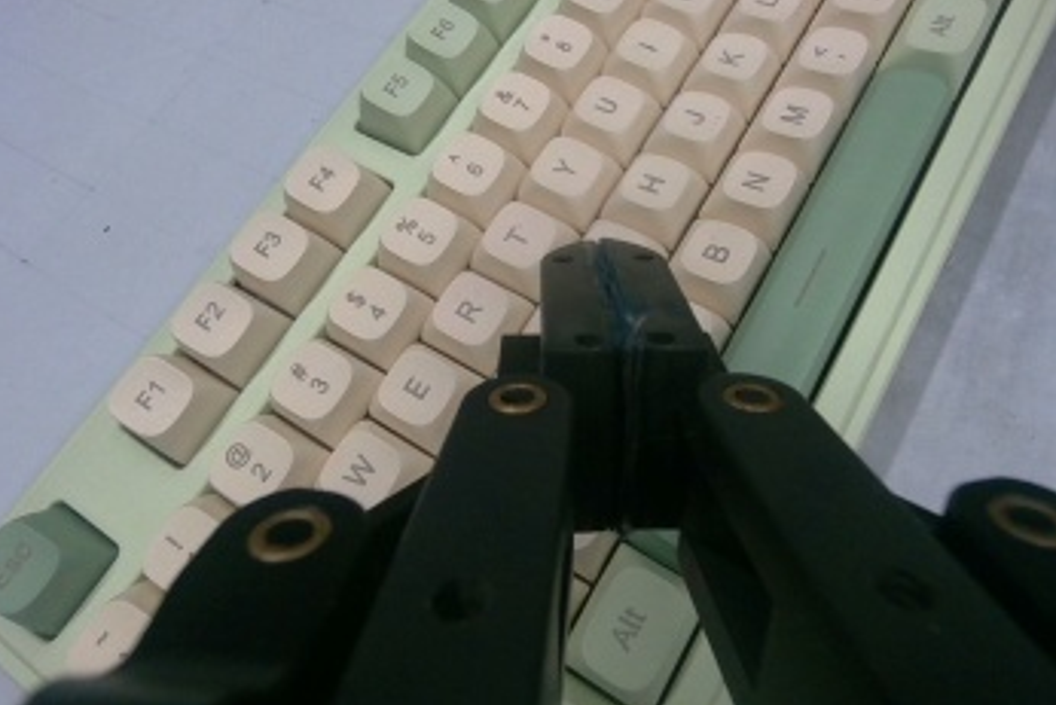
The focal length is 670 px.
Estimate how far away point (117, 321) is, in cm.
19.1
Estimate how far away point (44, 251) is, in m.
0.207
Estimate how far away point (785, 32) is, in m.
0.151
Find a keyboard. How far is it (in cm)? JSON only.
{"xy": [743, 120], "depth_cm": 14.6}
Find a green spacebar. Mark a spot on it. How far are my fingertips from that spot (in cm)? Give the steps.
Where the fingertips would meet: pixel (591, 314), depth ~ 10.8 cm
Green spacebar: pixel (810, 288), depth ~ 12.6 cm
Forward = object depth - fingertip depth = 12.6 - 10.8 = 1.8 cm
Right of the fingertips ~ 4.2 cm
Down from the fingertips ~ -0.6 cm
Distance = sqrt(forward**2 + right**2 + down**2) = sqrt(1.8**2 + 4.2**2 + (-0.6)**2) = 4.6 cm
